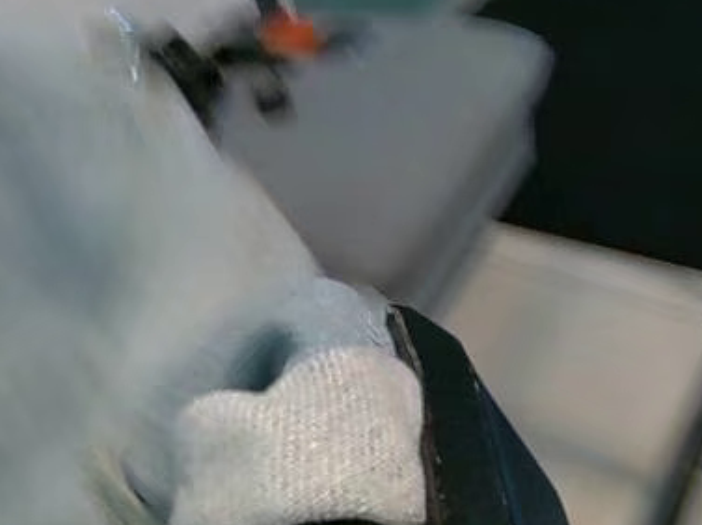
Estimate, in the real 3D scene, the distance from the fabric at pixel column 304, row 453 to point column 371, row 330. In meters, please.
0.015 m.
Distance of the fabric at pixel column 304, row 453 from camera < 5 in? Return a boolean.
True
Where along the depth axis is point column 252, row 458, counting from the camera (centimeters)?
6.7 cm.
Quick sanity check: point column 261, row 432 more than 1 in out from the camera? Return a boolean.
True
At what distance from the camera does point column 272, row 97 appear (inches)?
38.9 in.
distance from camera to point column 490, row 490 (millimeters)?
69 mm.
